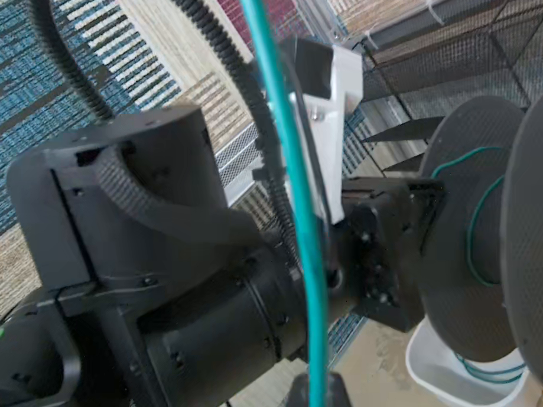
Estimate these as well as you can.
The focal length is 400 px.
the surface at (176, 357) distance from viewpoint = 16.4 centimetres
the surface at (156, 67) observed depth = 64.3 centimetres
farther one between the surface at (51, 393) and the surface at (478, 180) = the surface at (478, 180)
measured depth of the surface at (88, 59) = 60.3 centimetres
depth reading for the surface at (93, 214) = 14.5 centimetres
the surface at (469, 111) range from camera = 26.9 centimetres
